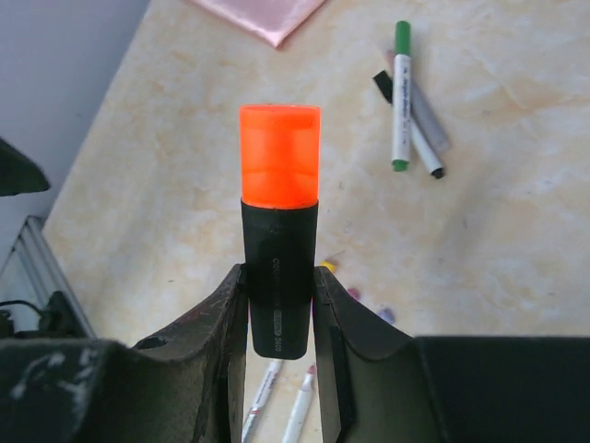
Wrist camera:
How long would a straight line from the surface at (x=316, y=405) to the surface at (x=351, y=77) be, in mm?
285 mm
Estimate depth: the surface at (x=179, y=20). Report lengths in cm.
50.8 cm
